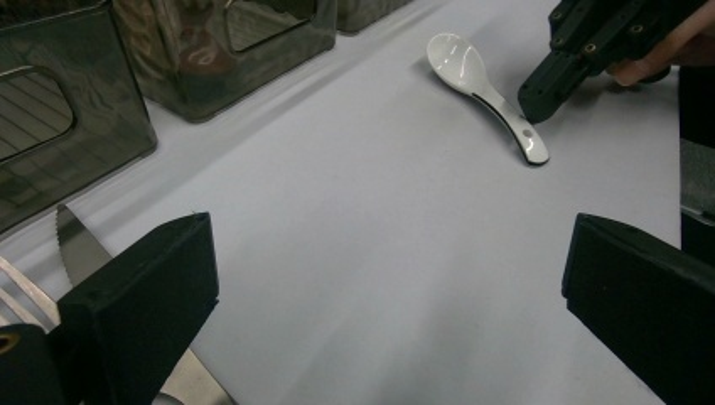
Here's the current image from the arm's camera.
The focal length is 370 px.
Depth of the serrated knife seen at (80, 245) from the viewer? ~15.5cm
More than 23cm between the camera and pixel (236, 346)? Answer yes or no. no
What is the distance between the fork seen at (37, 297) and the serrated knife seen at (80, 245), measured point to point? ~2.4cm
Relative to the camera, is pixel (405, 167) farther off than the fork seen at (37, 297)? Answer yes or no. yes
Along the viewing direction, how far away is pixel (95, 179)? ~18.2cm
